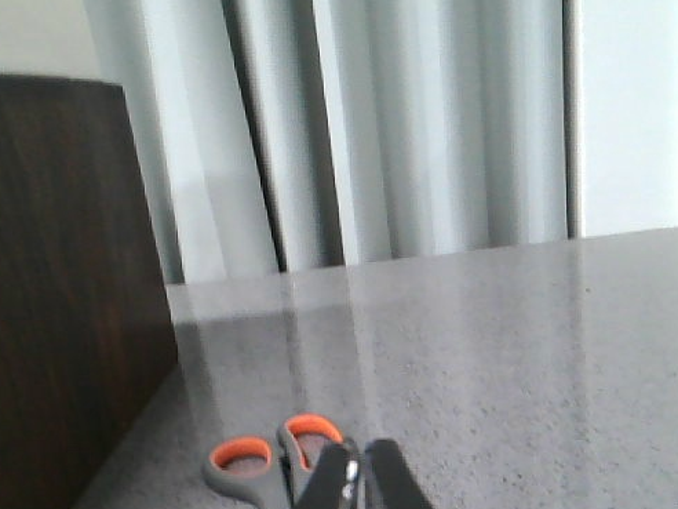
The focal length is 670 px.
Question: Does the scissors near (273, 486) lie closer than 40 centimeters to the tips of the claw? Return a boolean.
Answer: True

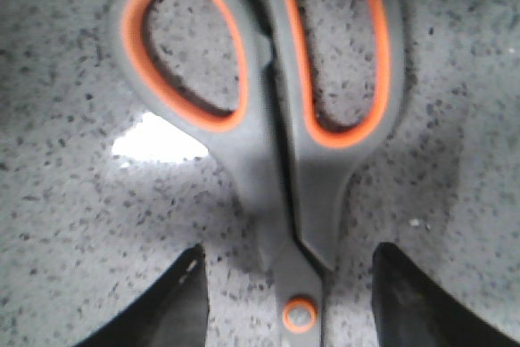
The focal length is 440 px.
Question: Does the scissors lie closer than 5 centimeters to the tips of the claw? Return a boolean.
Answer: True

